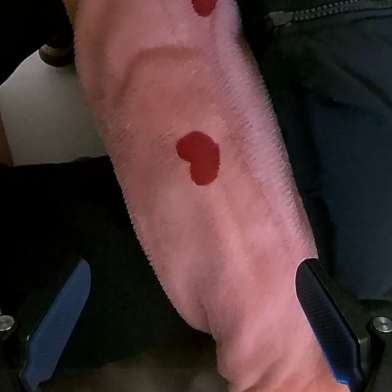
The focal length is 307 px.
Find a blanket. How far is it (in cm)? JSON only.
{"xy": [186, 79], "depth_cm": 16.9}
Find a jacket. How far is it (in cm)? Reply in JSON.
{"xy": [359, 88], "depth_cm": 12.5}
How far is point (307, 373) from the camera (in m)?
0.187
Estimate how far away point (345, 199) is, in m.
0.147
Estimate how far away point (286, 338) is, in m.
0.171
